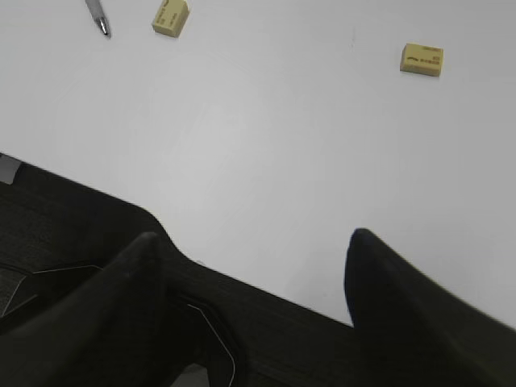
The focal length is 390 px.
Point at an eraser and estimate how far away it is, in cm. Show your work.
Pixel: (422, 60)
Opposite edges: (402, 56), (441, 63)
Span in the image = sqrt((441 - 402)^2 + (63 - 56)^2) = 40 px
Actual span ≈ 3.2 cm
Depth = focal length * actual span / span in the image = 390 * 3.2 / 40 = 31.2 cm
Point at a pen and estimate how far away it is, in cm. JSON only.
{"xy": [105, 28], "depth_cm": 36.0}
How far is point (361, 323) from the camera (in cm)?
10.8
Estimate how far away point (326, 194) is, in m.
0.318
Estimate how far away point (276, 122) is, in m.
0.337
